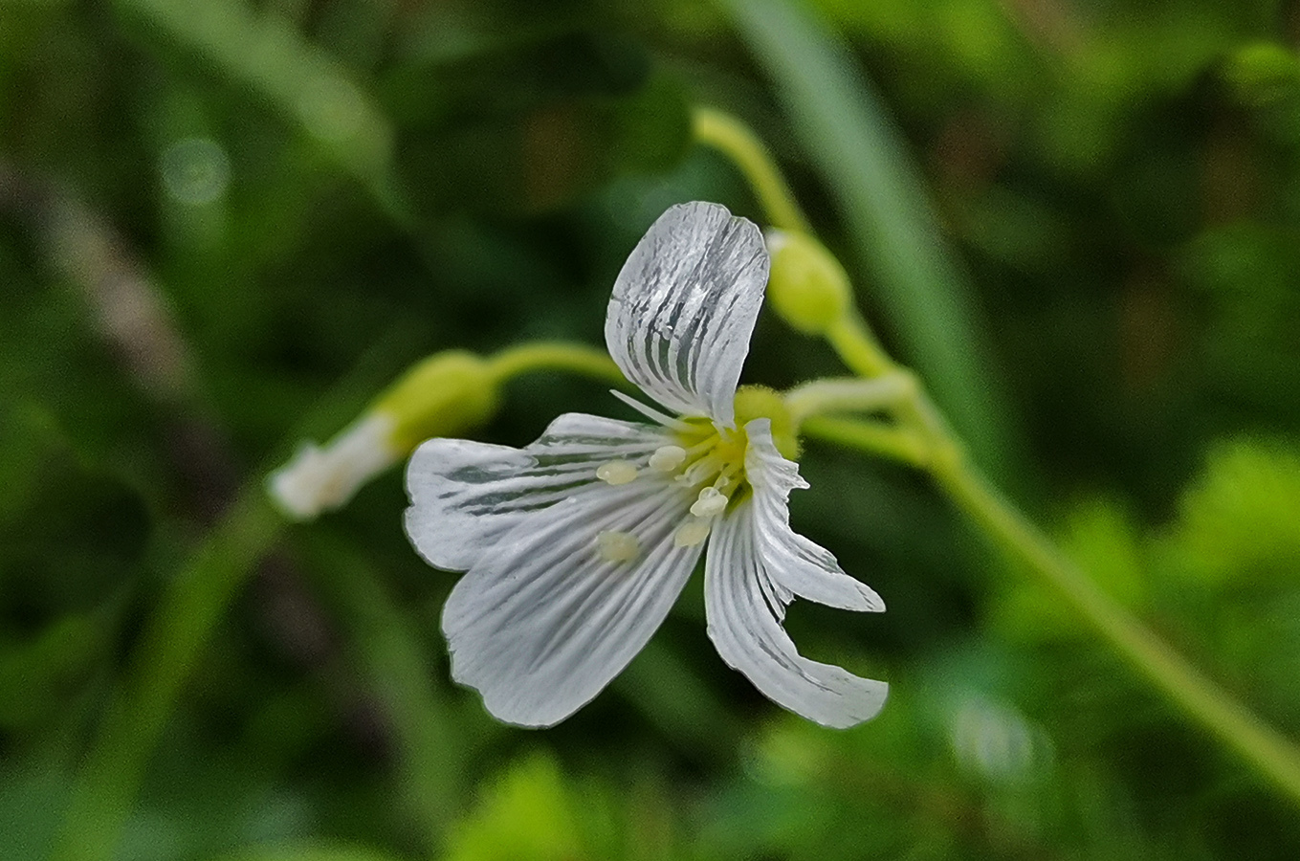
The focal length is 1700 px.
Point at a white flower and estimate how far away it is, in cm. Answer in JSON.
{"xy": [640, 507], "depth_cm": 5.7}
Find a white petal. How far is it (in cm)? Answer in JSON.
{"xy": [510, 483], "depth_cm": 5.5}
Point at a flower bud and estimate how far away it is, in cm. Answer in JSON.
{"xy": [386, 432], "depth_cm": 6.7}
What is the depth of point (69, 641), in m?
0.09
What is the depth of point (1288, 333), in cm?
7.8
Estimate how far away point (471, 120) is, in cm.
8.7
